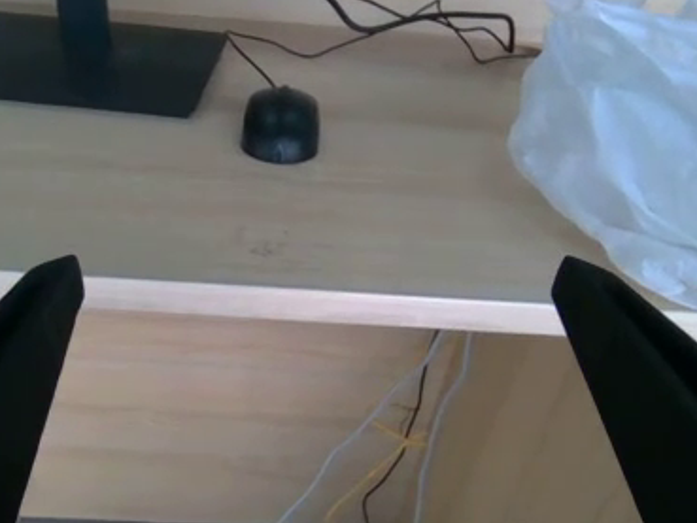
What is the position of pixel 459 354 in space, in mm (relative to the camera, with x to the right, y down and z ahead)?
(152, 133, 878)

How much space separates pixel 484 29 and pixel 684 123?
0.385 m

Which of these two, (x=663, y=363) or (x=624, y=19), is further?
(x=624, y=19)

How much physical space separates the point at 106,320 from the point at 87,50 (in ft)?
1.490

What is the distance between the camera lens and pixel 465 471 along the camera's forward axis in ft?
2.764

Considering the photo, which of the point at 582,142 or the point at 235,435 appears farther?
the point at 235,435

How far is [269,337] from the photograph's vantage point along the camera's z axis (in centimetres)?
88.2

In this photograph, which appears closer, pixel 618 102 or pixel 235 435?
pixel 618 102

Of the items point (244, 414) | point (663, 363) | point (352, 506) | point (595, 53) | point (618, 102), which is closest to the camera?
point (663, 363)

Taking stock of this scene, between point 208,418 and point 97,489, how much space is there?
0.949 feet

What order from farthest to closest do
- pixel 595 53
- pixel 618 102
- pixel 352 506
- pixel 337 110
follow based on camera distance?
pixel 352 506
pixel 337 110
pixel 595 53
pixel 618 102

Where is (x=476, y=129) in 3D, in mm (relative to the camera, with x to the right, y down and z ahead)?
(93, -97, 482)

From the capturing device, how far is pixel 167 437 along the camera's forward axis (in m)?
0.980

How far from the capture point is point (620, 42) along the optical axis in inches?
14.76

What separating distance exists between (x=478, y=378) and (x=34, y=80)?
624mm

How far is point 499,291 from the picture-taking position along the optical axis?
0.965 ft

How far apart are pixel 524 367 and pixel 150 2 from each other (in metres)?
0.572

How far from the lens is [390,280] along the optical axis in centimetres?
28.9

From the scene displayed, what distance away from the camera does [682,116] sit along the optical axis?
0.313m

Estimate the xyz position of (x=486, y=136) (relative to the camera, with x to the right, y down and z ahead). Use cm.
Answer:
(9.8, -9.0, 47.3)

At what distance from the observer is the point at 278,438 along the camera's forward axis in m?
1.005

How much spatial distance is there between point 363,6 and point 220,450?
716 millimetres

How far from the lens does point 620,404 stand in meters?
0.111
